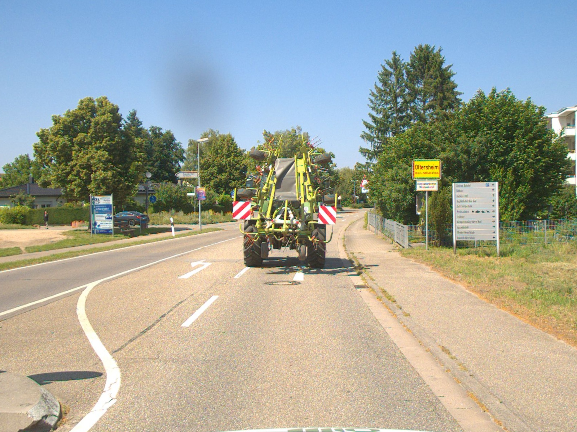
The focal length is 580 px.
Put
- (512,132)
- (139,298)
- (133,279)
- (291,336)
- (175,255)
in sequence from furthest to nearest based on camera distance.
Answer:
(512,132)
(175,255)
(133,279)
(139,298)
(291,336)

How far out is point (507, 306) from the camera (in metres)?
8.87

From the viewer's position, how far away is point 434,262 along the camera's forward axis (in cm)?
1597

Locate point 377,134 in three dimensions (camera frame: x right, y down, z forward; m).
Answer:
(10.32, -8.97, 67.19)

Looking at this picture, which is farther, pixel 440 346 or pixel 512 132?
pixel 512 132

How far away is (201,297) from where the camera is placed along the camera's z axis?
10.6m

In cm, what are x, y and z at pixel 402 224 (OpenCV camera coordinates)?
(516, 34, 2626)

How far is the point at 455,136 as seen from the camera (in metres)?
26.4

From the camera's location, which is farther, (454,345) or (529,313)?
(529,313)

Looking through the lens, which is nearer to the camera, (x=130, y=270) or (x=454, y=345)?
(x=454, y=345)

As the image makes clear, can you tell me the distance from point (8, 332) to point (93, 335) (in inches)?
45.9

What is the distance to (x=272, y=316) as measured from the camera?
8.78 meters

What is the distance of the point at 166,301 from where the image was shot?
1006 cm

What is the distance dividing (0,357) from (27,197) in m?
74.8

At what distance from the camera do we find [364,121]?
69.6 meters

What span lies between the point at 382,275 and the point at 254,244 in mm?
3628

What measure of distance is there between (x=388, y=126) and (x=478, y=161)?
43605 mm

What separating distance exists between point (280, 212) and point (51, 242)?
24.1 meters

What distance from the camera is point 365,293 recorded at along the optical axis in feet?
37.7

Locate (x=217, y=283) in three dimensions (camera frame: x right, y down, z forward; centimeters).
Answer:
(-156, 141, 1283)

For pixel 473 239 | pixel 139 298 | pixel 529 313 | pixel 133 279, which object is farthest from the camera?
pixel 473 239

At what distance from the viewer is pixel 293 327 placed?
7.95 m

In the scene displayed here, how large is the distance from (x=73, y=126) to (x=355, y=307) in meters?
38.8
